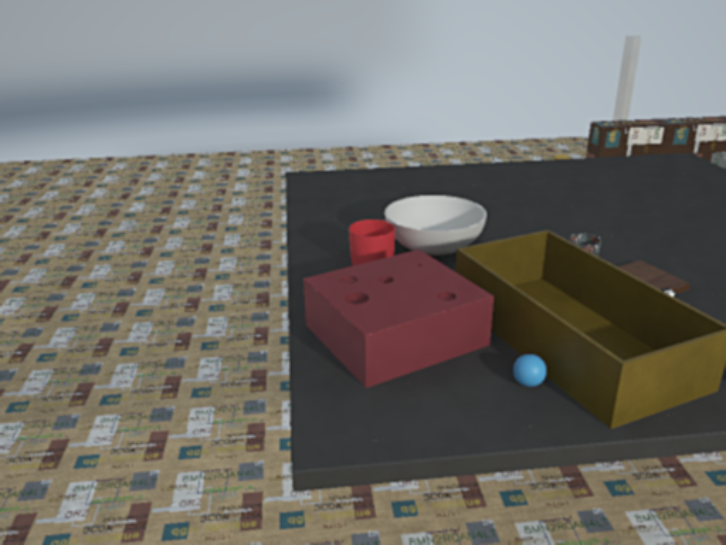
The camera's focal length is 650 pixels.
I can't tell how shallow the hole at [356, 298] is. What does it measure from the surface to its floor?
1.1 cm
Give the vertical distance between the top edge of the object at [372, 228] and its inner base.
6.6 cm
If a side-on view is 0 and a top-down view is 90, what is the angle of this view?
26 degrees
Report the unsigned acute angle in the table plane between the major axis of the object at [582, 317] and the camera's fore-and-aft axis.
23 degrees
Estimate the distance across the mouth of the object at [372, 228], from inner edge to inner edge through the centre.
7.5 cm
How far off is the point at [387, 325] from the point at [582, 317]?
33.5 cm
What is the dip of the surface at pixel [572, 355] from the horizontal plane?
90 degrees
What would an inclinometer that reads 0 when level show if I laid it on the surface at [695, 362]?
90 degrees
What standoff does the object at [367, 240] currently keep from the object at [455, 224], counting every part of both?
1.1 cm
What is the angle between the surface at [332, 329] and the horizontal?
90 degrees
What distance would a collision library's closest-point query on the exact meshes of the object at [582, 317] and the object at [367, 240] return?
14.5 cm
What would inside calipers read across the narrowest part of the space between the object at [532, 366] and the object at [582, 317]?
1.1 cm
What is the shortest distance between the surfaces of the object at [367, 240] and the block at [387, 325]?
9.1 cm
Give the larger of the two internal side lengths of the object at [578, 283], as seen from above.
33.6 cm
